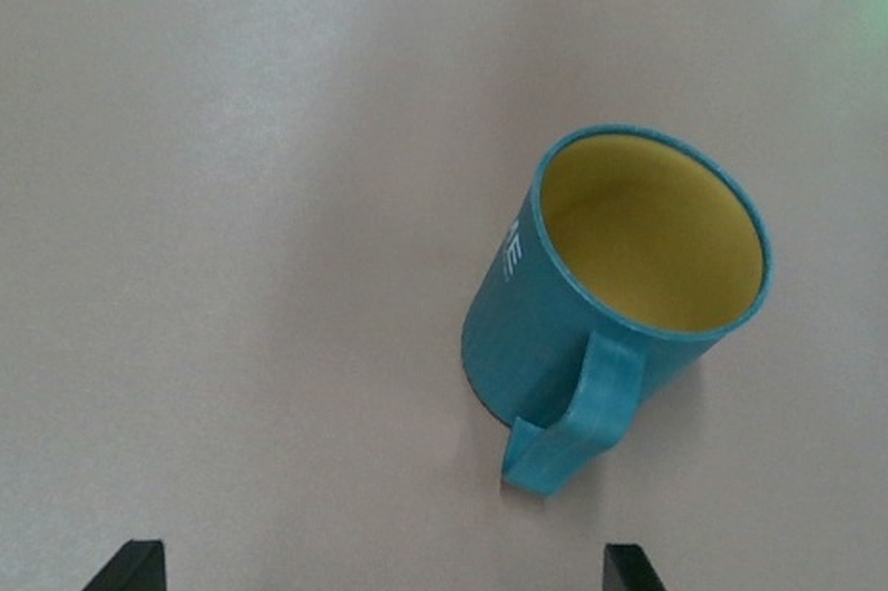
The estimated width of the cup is 7.1 cm.
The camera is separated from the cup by 29.0 cm.
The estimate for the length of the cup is 11.8 cm.
